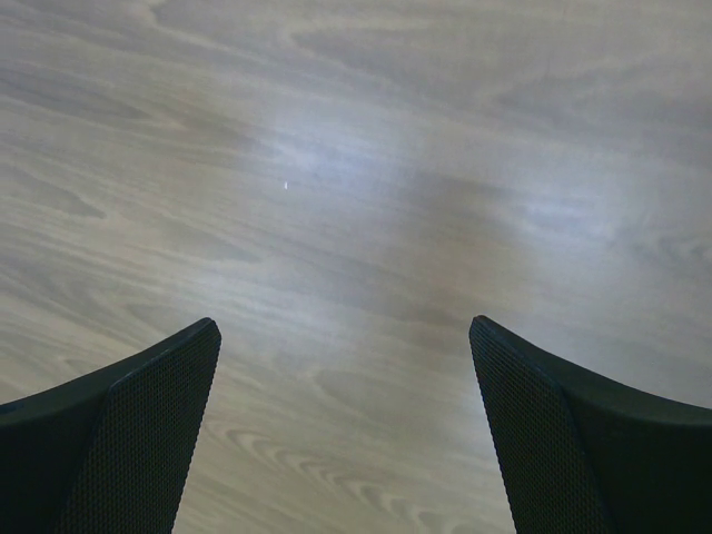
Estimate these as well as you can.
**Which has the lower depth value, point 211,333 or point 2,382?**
point 211,333

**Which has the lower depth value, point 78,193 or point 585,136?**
point 585,136

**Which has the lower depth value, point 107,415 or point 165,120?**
point 107,415

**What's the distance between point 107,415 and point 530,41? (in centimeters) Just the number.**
26.6

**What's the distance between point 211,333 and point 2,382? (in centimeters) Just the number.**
37.0

